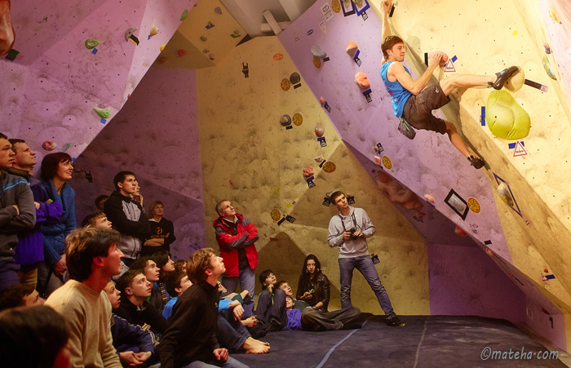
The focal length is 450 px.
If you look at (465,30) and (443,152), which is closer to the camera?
(465,30)

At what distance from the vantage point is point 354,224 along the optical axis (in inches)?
187

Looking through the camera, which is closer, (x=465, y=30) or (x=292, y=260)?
(x=465, y=30)

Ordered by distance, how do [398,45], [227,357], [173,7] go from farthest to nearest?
[173,7] → [398,45] → [227,357]

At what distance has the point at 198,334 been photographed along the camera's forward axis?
8.25ft

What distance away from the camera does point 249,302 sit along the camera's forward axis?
14.1 ft

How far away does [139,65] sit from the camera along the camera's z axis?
386 cm

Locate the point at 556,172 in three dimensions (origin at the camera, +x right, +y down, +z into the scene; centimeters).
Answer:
(157, -7, 258)

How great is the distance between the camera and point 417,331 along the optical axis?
4258mm

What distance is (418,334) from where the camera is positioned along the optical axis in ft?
13.6

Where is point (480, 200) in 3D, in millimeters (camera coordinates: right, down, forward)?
(1586, 132, 3615)

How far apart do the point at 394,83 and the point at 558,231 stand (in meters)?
1.55

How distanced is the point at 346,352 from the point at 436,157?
5.75 ft

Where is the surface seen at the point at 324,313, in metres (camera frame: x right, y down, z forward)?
(0.40, 1.33, 4.55)

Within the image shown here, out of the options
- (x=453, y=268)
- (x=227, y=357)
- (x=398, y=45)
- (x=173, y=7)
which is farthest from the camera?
(x=453, y=268)

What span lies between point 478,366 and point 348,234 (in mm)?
1809

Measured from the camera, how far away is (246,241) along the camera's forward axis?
4648 millimetres

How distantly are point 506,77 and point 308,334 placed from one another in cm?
283

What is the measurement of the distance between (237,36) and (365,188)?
246 cm

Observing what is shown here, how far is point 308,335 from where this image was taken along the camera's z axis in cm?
416

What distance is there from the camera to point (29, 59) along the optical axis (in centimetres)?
319

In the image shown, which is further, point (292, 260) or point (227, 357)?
point (292, 260)

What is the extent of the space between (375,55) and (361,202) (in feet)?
7.75
